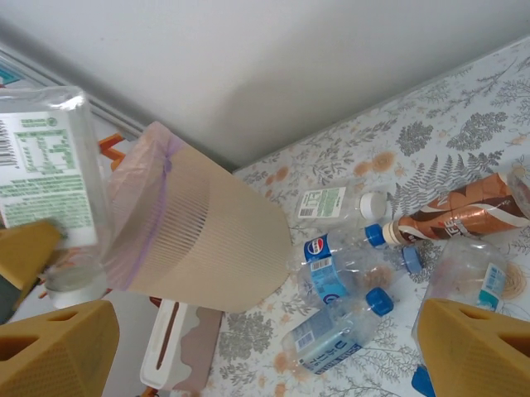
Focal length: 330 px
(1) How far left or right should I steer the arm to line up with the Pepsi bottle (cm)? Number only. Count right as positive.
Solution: 11.1
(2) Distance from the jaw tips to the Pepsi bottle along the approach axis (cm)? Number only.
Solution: 29.4
